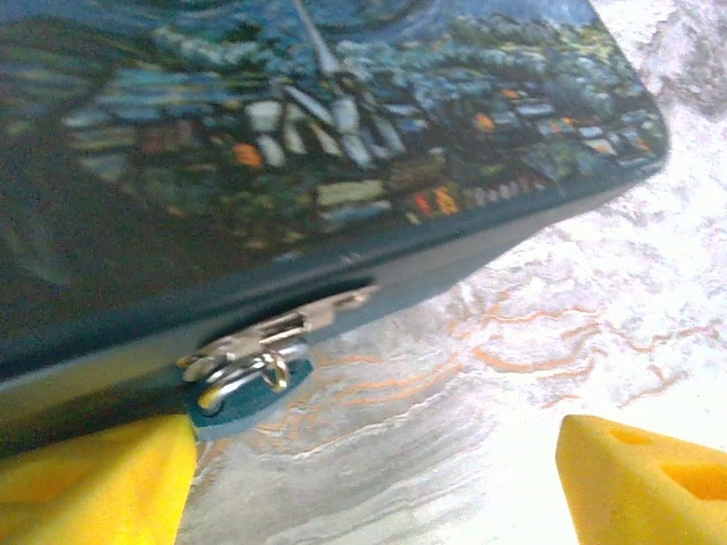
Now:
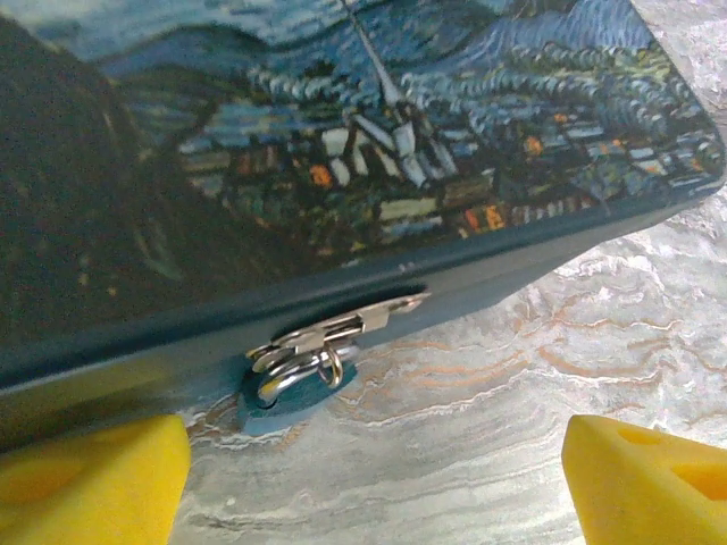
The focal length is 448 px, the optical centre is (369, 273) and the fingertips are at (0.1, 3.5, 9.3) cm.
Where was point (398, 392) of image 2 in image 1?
[326, 415]
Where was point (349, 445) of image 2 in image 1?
[274, 484]
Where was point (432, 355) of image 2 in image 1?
[361, 371]
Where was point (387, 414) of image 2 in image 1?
[316, 442]
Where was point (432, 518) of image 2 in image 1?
out of view
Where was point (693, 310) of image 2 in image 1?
[619, 292]
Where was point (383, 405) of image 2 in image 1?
[310, 433]
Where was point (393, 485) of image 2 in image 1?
[327, 520]
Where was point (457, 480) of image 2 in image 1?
[396, 503]
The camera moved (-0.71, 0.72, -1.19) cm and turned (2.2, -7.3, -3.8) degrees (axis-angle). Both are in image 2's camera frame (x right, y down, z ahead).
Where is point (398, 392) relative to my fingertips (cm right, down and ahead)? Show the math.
Same point in image 1: (326, 415)
Lens distortion: small
Corrected for the turn = (326, 415) rotated by (-2.2, 7.3, 3.8) degrees = (373, 432)
Parallax in y = 432 − 392 = 40 px
Pixels from centre = 432 − 273 = 159 px
Depth = (focal length × move down − pixels from centre × move ahead) / parallax = (448 × 0.72 − 159 × (-1.19)) / 40 = (322.56 − (-189.21)) / 40 = 511.77 / 40 = 12.8 cm
Right of the camera = (x − centre x) × depth / focal length = (398 − 369) × 12.8 / 448 = 0.8 cm
Down from the camera = (y − centre y) × depth / focal length = (392 − 273) × 12.8 / 448 = 3.4 cm
From the fingertips = (right, down, depth) − fingertips = (0.8, 3.4, 12.8) − (0.1, 3.5, 9.3) = (0.7, -0.1, 3.5) cm
Between the fingers? no
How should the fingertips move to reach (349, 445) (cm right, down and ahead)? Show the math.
Same point in image 1: (274, 484)
Lens distortion: small
Corrected for the turn = (274, 484) rotated by (-2.2, 7.3, 3.8) degrees = (317, 496)
Parallax in y = 496 − 445 = 51 px
Pixels from centre = 496 − 273 = 223 px
Depth = (focal length × move down − pixels from centre × move ahead) / parallax = (448 × 0.72 − 223 × (-1.19)) / 51 = (322.56 − (-265.37)) / 51 = 587.93 / 51 = 11.5 cm
Right of the camera = (x − centre x) × depth / focal length = (349 − 369) × 11.5 / 448 = -0.5 cm
Down from the camera = (y − centre y) × depth / focal length = (445 − 273) × 11.5 / 448 = 4.4 cm
From the fingertips = (right, down, depth) − fingertips = (-0.5, 4.4, 11.5) − (0.1, 3.5, 9.3) = (-0.6, 0.9, 2.2) cm
Between the fingers? no
